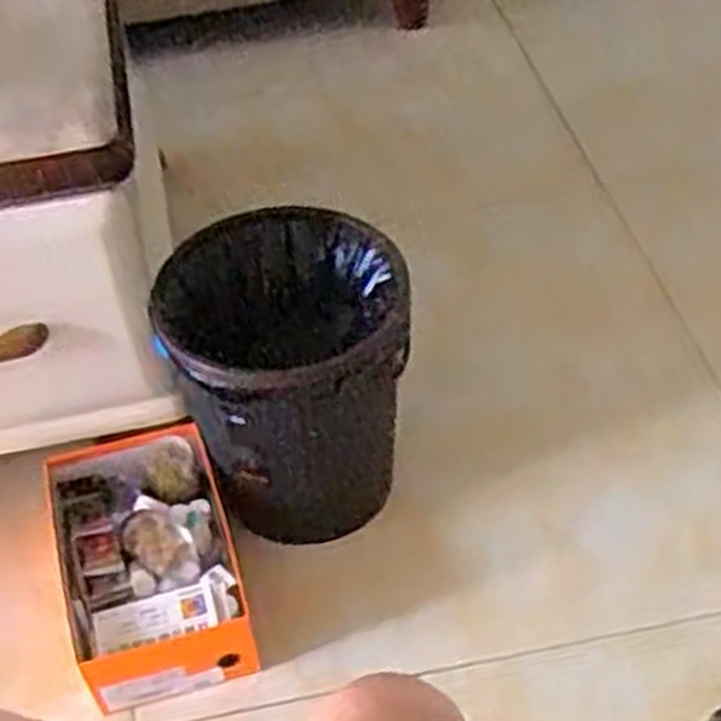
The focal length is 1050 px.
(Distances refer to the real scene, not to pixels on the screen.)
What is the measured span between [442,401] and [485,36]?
697 mm

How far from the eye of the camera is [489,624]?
3.709 feet

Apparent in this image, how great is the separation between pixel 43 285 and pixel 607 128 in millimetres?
1123

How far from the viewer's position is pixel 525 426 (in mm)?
1370

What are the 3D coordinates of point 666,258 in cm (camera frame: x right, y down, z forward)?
(47.3, -15.1, 167.0)

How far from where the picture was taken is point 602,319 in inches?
58.82

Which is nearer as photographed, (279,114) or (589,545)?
(589,545)

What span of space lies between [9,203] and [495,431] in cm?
66.3

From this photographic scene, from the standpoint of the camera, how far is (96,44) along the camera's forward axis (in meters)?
1.031

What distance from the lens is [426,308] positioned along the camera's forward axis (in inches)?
60.98

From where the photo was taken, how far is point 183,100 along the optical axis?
1.730 m

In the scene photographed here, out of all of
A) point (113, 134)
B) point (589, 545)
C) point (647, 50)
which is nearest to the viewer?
point (113, 134)

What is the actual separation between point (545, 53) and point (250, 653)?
1.322 m

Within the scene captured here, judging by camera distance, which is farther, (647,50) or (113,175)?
(647,50)

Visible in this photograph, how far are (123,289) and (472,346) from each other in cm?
57.4

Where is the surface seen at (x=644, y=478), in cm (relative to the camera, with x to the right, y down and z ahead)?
(34.3, 14.4, 126.1)

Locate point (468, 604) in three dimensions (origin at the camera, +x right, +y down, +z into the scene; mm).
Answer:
(121, 275, 1154)

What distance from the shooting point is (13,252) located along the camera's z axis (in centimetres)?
102.5

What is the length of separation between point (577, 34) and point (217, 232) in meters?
1.106

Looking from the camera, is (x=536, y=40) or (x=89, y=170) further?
(x=536, y=40)

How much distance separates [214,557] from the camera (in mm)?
1162

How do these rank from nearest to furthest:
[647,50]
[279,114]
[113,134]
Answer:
[113,134] → [279,114] → [647,50]

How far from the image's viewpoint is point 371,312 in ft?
3.751
